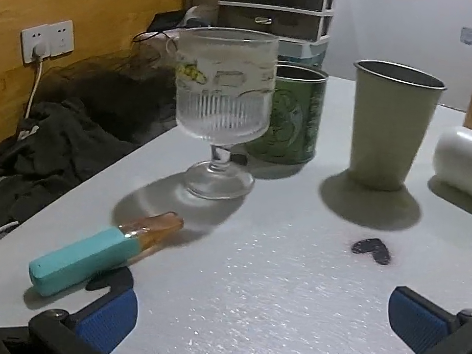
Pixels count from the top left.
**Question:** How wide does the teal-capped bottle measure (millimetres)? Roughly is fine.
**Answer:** approx. 24 millimetres

